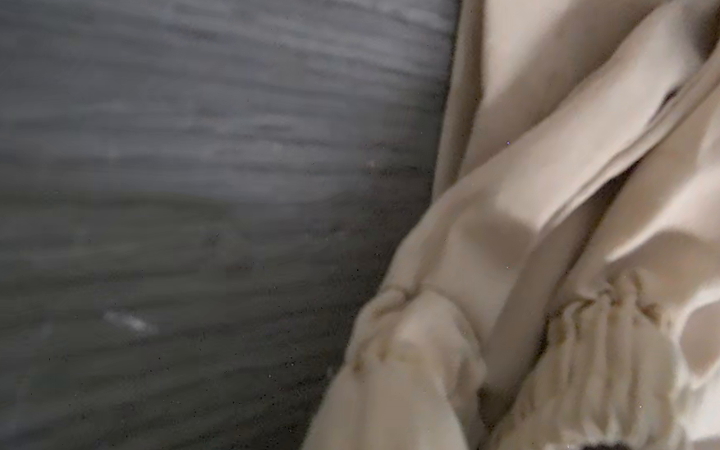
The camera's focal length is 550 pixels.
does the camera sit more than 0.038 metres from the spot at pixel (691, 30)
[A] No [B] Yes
B
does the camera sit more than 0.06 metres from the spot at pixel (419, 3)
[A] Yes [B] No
A
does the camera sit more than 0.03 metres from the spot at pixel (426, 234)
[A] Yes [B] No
A
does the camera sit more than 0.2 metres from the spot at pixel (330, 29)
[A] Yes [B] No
B
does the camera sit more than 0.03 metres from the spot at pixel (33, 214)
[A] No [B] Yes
B
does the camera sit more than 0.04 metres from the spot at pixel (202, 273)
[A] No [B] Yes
B
